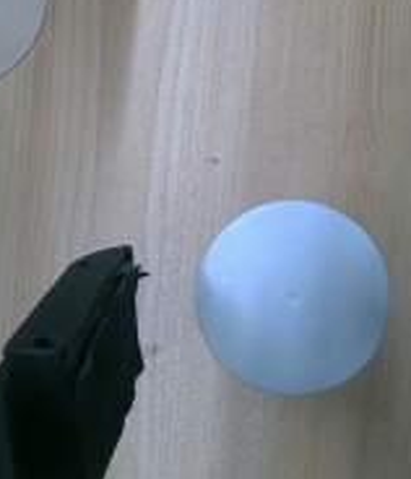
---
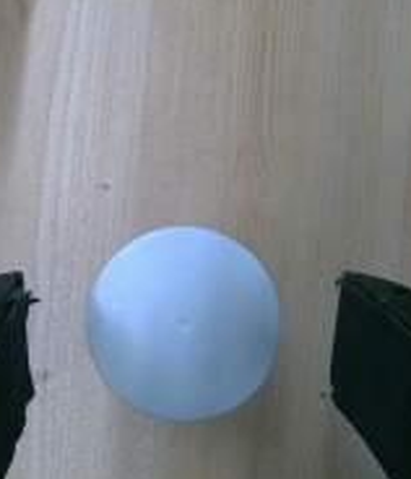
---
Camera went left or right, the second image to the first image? left
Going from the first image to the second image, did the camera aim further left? no
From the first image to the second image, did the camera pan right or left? right
